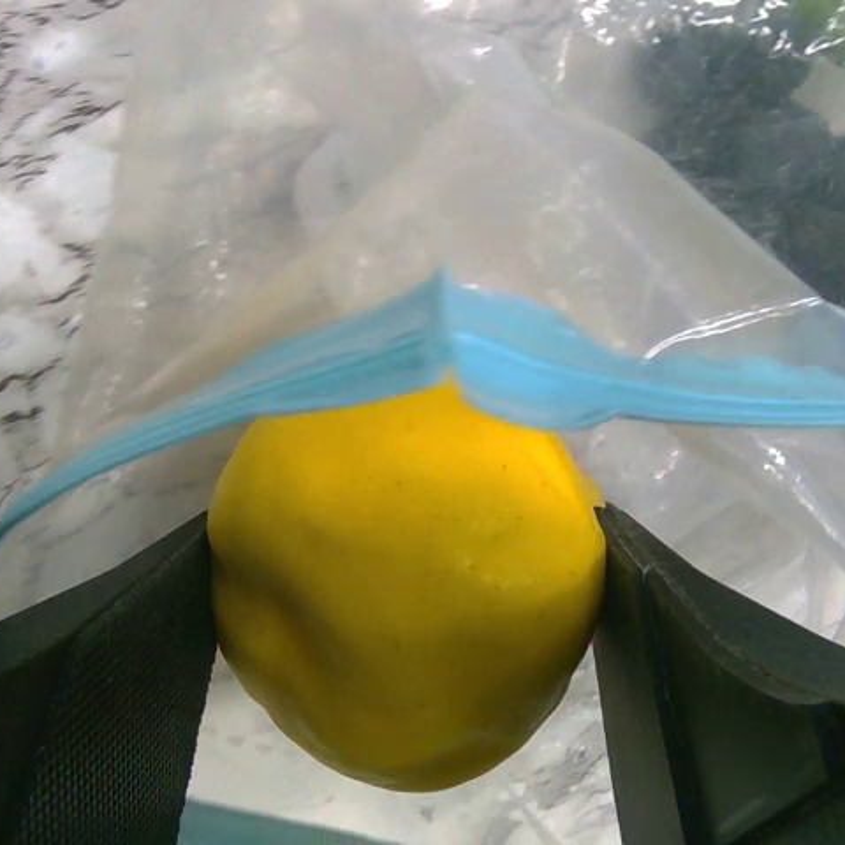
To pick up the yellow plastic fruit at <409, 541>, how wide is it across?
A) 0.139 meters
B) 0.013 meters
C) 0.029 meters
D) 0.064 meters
D) 0.064 meters
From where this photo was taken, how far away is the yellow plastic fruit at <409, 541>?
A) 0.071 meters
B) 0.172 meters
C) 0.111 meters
C) 0.111 meters
